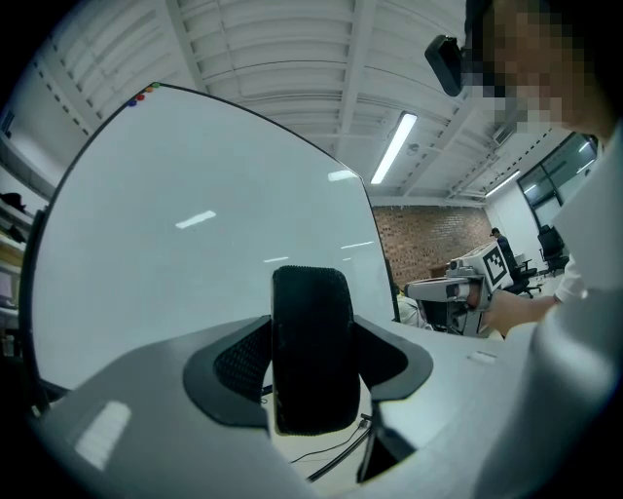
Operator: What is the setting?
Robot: An indoor office or lab-like room with a white beamed ceiling and a brick wall at the back.
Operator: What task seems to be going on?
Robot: Someone seems to be using hand-held grippers near a whiteboard, though the exact task isn't clear.
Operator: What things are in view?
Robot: A whiteboard with colorful dots at its top corner, a black gripper, a person holding a device with a square marker, ceiling lights and an office chair.
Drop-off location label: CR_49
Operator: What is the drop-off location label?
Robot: CR_49
Operator: What is the distance between the point at pixel column 311, row 346 and the whiteboard at pixel column 176, row 245, measured point to point in cm? Leave out the unit.
Robot: 30.9
